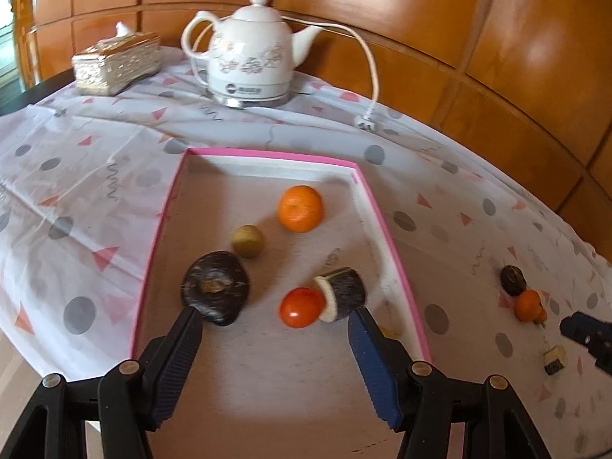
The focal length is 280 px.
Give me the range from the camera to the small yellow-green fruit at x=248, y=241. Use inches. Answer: 8.4
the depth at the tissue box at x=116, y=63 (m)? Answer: 0.392
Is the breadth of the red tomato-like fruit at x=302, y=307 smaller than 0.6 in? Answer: Nope
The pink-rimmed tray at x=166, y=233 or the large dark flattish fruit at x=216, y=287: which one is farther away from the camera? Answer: pink-rimmed tray
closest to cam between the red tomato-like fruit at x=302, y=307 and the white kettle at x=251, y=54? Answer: red tomato-like fruit
